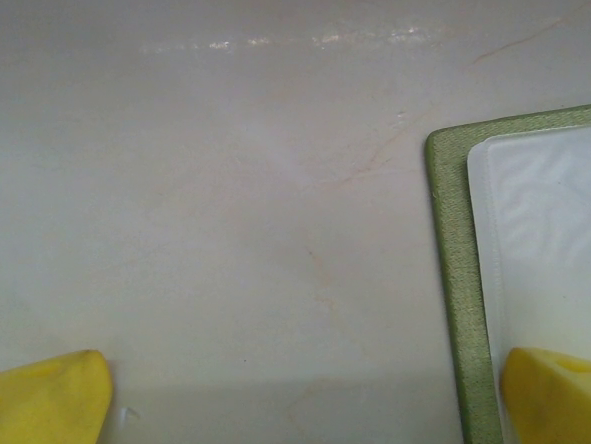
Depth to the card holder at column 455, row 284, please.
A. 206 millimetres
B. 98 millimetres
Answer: B
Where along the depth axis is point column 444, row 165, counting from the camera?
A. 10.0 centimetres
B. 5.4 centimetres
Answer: A
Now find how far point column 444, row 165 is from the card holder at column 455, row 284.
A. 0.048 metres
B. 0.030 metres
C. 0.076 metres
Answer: B
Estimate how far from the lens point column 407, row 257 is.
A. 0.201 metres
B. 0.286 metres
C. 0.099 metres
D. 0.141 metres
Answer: C
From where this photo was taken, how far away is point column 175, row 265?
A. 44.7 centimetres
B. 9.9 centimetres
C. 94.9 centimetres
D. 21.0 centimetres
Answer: B
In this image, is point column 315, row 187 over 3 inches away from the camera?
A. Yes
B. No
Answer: A
